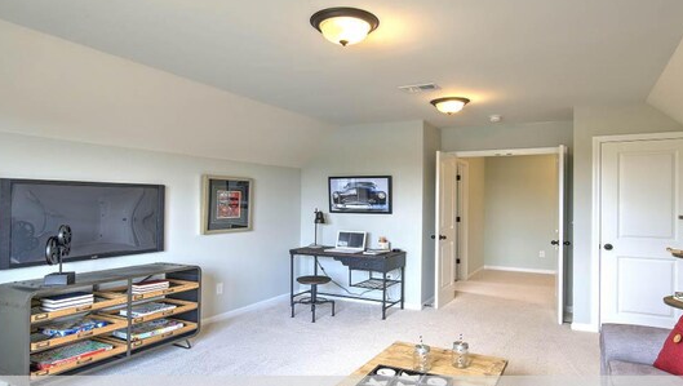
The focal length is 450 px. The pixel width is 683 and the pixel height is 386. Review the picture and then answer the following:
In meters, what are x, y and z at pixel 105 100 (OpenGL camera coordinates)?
(-1.74, 0.68, -3.38)

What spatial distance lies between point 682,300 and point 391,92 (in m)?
2.70

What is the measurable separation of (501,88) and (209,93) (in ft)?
8.23

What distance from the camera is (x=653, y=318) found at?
413 cm

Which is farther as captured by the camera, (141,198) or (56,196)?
(141,198)

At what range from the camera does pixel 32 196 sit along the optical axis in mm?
3295

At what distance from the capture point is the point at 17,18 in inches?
99.1

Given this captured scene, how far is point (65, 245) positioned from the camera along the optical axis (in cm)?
324

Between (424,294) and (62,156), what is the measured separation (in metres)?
3.96

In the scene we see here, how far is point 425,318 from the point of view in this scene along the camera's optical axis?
16.1ft

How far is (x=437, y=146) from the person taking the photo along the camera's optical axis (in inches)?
225

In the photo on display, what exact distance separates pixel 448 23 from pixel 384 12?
39 cm

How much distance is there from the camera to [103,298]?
3404mm

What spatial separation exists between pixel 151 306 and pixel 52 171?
130 cm

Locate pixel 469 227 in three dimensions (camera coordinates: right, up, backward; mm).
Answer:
(2200, -599, -7578)

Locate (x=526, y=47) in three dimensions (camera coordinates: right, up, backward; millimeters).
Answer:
(1162, 916, -2763)

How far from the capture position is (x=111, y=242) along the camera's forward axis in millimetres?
3813

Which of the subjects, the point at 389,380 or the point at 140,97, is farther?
the point at 140,97

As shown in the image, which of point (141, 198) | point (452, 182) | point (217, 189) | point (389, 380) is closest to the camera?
point (389, 380)

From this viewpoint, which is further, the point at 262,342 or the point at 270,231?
the point at 270,231

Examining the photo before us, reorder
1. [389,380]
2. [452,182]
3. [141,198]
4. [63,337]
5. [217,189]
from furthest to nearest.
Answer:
[452,182], [217,189], [141,198], [63,337], [389,380]

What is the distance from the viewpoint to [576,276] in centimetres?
450

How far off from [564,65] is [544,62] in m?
0.17
